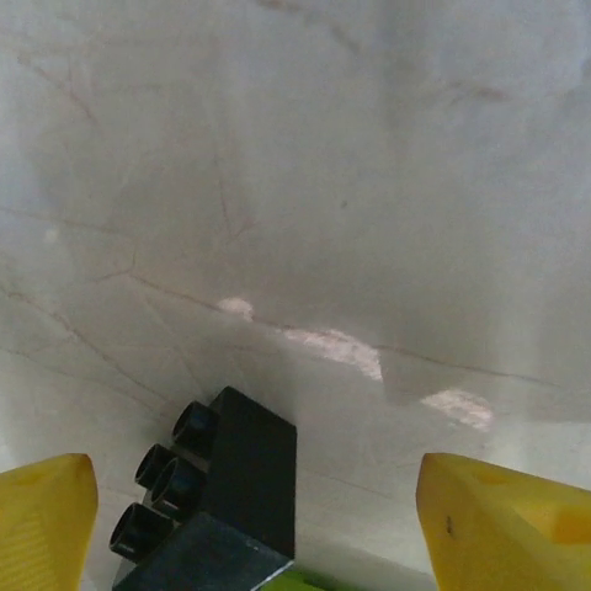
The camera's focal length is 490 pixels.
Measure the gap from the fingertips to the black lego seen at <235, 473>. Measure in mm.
Looks like 8 mm.
